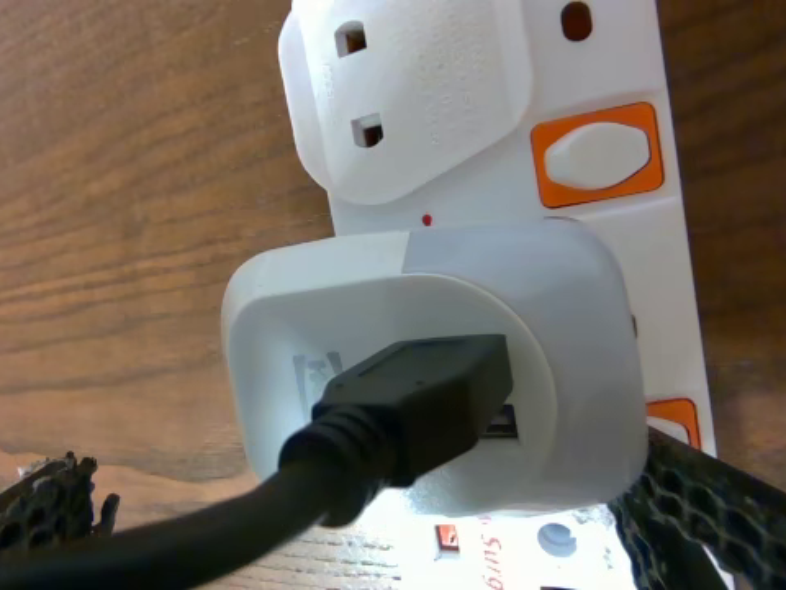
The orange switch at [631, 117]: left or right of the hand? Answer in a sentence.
To line up with the orange switch at [631, 117], the gripper must shift right.
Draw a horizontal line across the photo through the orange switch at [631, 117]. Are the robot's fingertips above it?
No.
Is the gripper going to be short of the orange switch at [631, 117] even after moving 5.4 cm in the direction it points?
No
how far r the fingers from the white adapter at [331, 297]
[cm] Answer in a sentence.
From the end effector fingertips to the white adapter at [331, 297] it is 4 cm.
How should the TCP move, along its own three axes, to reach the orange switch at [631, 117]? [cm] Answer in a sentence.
Measured from the fingertips in the tool frame, the orange switch at [631, 117] lies 5 cm right, 6 cm up and 2 cm forward.
